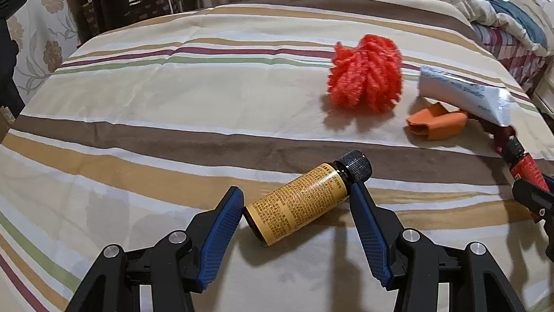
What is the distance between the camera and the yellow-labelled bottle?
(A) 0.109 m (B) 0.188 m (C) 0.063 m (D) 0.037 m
(A)
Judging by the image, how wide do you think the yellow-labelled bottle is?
0.022 m
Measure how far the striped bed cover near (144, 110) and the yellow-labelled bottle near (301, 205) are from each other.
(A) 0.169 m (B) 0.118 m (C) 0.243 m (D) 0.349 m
(A)
